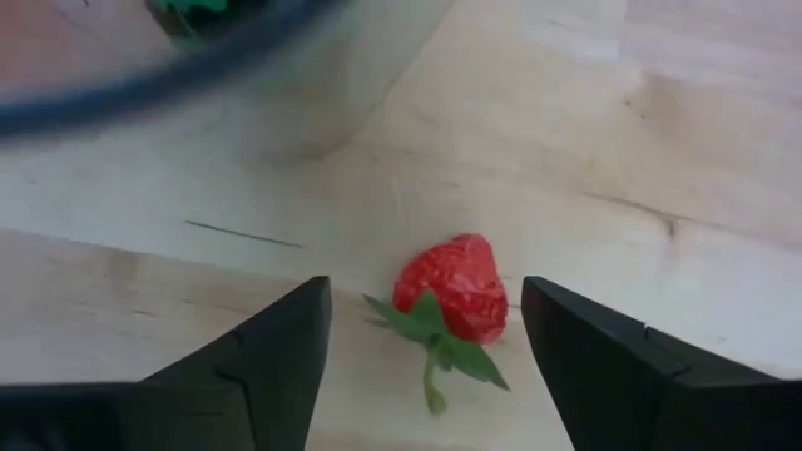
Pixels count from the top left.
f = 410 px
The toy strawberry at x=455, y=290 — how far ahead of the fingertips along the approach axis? 0.7 cm.
